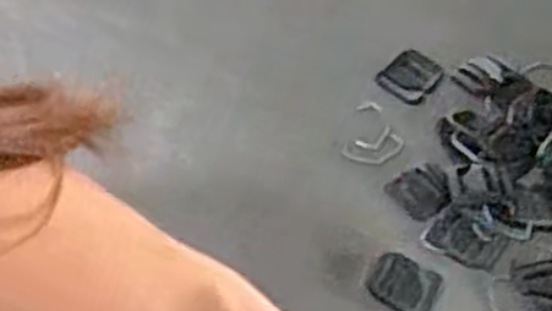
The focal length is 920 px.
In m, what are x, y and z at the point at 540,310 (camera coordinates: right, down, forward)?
(0.135, 0.080, 0.483)

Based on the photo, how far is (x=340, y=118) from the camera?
551 millimetres

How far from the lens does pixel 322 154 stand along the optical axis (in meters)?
0.53

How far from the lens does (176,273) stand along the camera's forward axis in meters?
0.30

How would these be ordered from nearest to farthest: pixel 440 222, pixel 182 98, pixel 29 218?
pixel 29 218 < pixel 440 222 < pixel 182 98

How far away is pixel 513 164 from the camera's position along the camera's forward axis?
0.54m

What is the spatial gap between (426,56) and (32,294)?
13.89 inches

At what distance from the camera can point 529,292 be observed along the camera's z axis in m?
0.49

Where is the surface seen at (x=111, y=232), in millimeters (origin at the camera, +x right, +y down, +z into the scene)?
(-54, 25, 299)

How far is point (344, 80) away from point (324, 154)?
5.9cm

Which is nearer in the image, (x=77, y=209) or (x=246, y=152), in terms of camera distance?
(x=77, y=209)

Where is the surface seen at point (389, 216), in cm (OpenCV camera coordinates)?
(6.2, 3.3, 50.9)

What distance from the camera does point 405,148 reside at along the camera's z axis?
1.786ft

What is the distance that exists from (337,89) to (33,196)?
0.999 ft

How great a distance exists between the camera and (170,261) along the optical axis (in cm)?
30.5

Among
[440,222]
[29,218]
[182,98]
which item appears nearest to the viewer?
[29,218]

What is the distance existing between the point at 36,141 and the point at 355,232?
241 millimetres

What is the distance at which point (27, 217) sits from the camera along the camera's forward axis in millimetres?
287

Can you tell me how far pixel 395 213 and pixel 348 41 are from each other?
0.13 meters

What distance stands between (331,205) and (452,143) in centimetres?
8.8

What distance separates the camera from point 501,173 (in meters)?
0.53

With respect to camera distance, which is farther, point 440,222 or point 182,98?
point 182,98

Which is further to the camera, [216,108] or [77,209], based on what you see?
[216,108]
